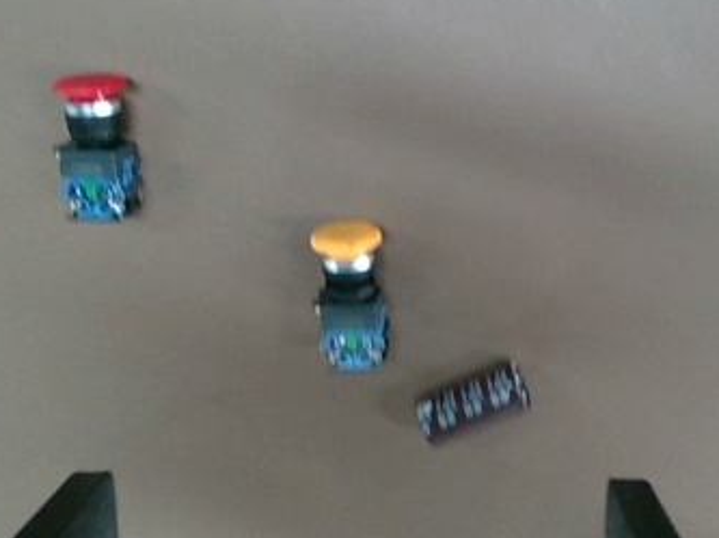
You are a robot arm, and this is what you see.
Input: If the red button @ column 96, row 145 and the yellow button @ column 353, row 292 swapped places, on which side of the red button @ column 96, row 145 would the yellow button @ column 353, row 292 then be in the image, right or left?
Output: left
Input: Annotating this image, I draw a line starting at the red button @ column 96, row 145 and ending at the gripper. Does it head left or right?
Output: right
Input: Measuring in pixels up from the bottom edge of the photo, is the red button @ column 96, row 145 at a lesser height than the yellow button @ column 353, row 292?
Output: no
